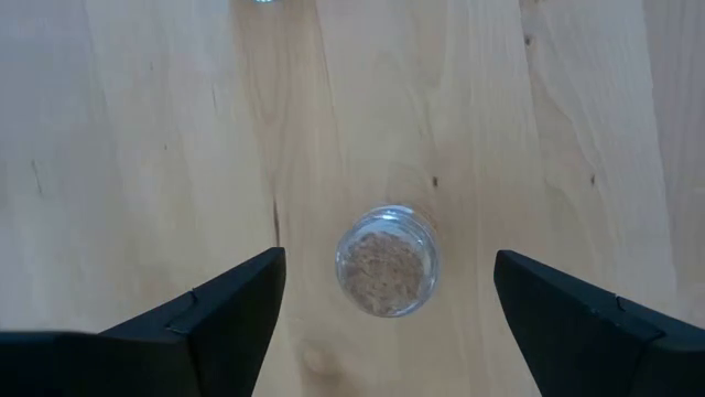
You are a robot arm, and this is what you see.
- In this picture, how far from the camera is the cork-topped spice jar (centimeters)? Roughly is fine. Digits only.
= 12
